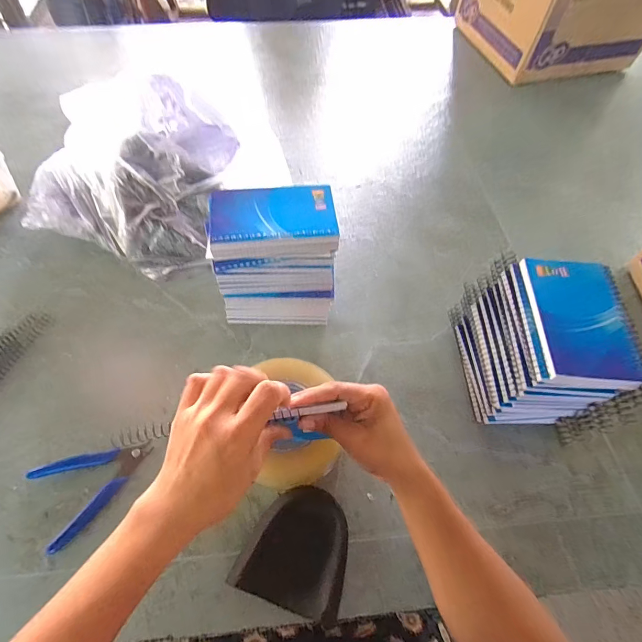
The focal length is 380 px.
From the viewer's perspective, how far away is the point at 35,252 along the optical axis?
0.559 metres

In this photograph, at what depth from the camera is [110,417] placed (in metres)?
0.417

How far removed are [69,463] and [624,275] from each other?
769 mm

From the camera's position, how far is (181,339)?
1.588 ft

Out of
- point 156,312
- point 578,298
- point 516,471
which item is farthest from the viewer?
point 156,312

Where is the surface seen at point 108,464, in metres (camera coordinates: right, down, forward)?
(-0.233, 0.159, 0.387)

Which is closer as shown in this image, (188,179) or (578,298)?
(578,298)

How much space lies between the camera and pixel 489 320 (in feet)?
1.387

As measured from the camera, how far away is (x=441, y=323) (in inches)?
19.98

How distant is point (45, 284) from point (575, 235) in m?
0.802

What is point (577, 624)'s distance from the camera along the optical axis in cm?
107.1

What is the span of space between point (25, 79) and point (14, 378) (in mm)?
739

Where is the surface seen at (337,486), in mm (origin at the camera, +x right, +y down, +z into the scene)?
(18, 181, 390)

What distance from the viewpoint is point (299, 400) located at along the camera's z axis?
0.992ft

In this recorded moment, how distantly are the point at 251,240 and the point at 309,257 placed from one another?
0.064m

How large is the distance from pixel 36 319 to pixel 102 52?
0.715 meters

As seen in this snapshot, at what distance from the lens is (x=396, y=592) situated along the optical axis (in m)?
0.334

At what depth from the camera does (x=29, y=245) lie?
568 mm

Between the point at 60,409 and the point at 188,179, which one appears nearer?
the point at 60,409

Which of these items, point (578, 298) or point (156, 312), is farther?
point (156, 312)

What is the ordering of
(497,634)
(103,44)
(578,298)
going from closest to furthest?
(497,634) < (578,298) < (103,44)

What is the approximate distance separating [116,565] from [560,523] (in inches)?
16.12

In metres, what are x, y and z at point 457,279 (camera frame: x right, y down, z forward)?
(0.193, -0.054, 0.557)
